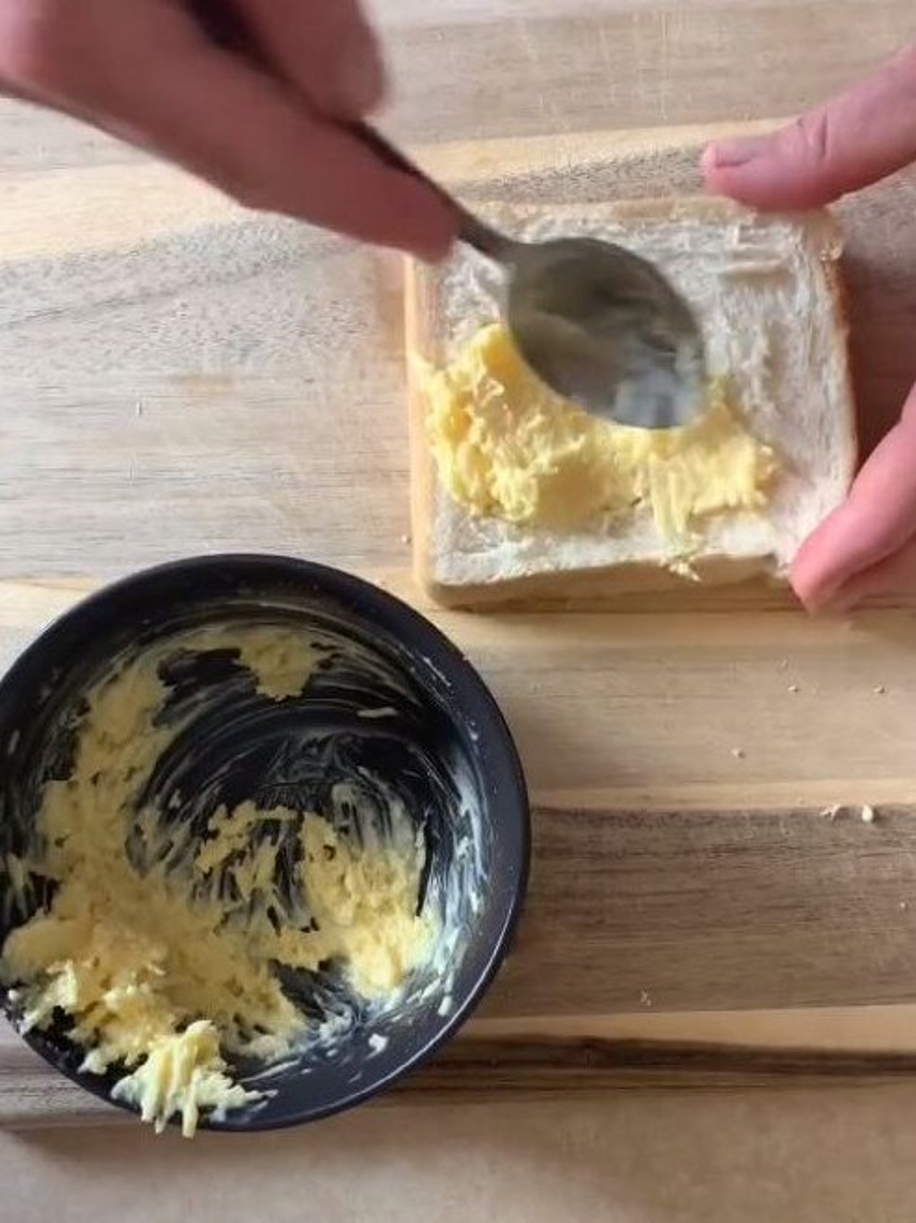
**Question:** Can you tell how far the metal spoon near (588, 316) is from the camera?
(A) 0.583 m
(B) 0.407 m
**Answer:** (A)

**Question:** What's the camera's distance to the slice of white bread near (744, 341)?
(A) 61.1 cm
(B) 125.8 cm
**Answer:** (A)

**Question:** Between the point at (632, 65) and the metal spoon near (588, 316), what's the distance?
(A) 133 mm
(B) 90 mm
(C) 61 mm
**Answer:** (B)

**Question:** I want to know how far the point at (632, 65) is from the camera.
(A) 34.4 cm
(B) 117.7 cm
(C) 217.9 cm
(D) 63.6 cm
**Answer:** (D)

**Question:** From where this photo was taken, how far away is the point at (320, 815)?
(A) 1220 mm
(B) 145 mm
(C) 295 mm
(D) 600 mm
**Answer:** (D)

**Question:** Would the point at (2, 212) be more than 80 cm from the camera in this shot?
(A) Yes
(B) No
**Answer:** (B)

